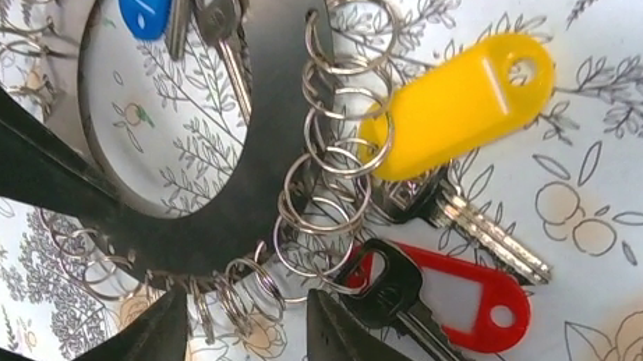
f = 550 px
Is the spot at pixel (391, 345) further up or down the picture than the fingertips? The spot at pixel (391, 345) is further down in the picture.
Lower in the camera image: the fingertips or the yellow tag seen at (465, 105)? The fingertips are lower in the camera image.
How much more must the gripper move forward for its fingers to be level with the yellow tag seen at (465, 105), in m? Approximately 0.022 metres.
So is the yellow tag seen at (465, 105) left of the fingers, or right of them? That's right.
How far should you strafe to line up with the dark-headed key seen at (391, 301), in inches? 1.6 inches right to line up with the dark-headed key seen at (391, 301).
